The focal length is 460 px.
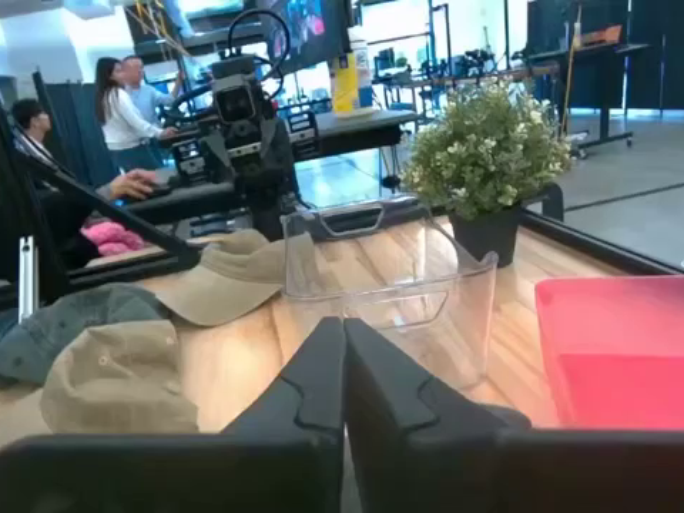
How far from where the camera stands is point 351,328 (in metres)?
0.100

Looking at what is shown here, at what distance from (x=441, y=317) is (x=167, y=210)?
851 mm

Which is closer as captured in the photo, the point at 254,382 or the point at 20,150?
the point at 254,382

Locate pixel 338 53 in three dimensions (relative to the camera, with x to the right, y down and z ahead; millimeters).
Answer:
(-10, -461, 1055)

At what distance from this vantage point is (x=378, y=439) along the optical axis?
7.3cm

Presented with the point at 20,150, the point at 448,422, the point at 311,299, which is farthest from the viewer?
the point at 20,150

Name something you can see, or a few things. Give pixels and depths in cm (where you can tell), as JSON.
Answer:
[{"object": "potted plant", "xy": [489, 148], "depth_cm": 49.6}, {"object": "clear plastic bin", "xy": [396, 287]}]

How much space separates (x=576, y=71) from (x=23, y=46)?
5218 mm

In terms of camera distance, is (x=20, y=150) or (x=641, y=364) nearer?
(x=641, y=364)

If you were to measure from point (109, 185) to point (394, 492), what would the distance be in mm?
1226

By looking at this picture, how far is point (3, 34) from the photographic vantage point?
3772 mm

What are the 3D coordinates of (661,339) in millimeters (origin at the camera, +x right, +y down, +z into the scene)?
(255, 67, 391)

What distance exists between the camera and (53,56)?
398.7cm

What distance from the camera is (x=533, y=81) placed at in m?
4.743

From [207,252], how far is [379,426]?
0.566m

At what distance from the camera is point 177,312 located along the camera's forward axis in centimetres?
54.7

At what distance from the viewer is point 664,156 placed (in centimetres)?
414.0

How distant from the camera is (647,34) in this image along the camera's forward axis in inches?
178.38
